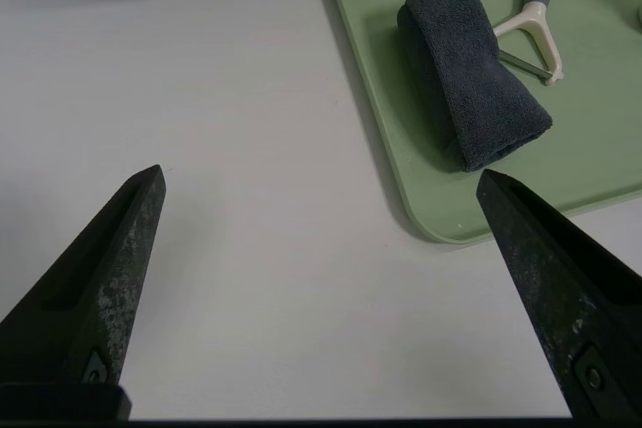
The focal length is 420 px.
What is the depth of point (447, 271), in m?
0.28
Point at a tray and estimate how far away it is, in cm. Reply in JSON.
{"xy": [622, 154], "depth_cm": 32.5}
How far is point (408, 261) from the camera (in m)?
0.28
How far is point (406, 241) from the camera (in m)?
0.28
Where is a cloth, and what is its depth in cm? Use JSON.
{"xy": [471, 74], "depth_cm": 26.7}
